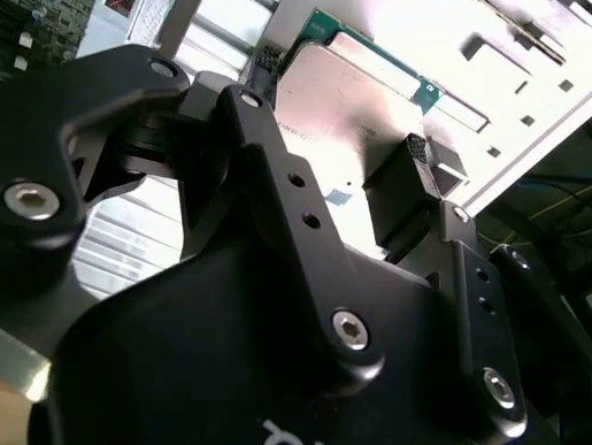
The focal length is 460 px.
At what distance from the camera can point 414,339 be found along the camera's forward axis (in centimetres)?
8.6

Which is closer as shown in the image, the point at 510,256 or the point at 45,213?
the point at 45,213

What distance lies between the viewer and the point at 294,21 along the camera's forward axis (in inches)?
13.18

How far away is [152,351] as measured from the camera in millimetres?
61

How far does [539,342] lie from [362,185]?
8.2 cm

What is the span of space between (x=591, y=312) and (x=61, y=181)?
5.668 ft

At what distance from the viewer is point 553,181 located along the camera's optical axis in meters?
1.344

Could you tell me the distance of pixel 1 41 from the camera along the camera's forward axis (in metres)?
0.334

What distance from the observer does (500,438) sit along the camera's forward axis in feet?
0.240

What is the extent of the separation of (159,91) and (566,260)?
1.911 m

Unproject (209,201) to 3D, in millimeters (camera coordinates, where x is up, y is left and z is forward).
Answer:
(5, 21, 112)

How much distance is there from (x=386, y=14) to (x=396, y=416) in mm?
325

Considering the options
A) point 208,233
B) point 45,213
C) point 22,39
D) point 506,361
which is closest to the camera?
point 45,213

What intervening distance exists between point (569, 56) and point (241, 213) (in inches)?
14.92

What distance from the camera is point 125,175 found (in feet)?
0.358

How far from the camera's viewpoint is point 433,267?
11.1cm

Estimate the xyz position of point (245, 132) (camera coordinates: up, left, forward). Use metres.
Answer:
(0.019, 0.011, 0.098)

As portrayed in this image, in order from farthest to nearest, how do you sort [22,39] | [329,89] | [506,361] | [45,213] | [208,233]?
[22,39]
[329,89]
[208,233]
[506,361]
[45,213]

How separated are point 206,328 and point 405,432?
3.4 cm

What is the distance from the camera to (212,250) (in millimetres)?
81

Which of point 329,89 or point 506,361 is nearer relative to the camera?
point 506,361

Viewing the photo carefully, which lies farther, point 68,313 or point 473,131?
point 473,131

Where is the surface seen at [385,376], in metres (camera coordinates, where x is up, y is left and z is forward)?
(-0.026, -0.015, 0.076)
